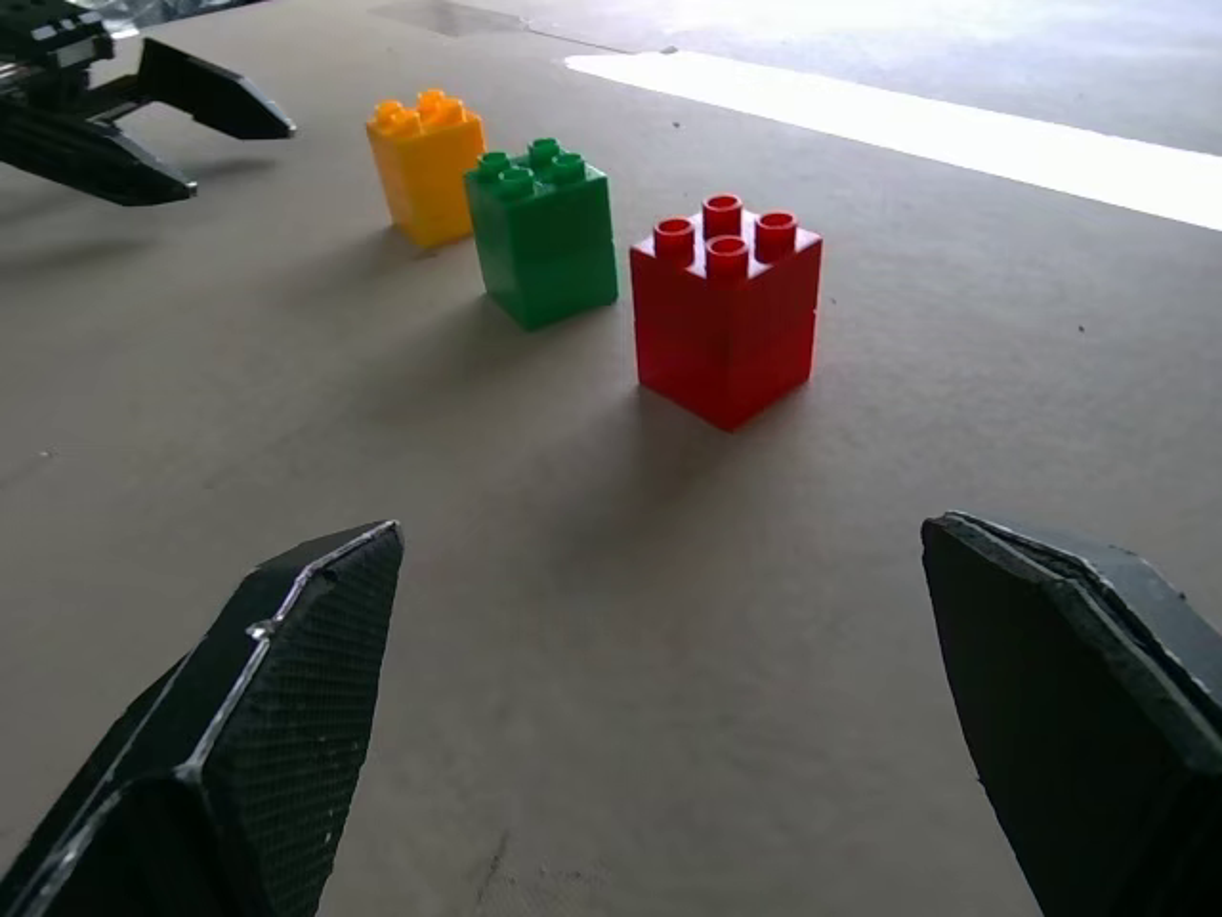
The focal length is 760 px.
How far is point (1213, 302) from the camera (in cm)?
18.9
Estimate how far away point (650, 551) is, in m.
0.15
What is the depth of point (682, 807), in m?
0.11
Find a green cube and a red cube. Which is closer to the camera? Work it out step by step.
Green cube: at (541, 205), depth ≈ 20.1 cm
Red cube: at (722, 276), depth ≈ 15.8 cm
Depths: 15.8 < 20.1
Closer to the camera: red cube
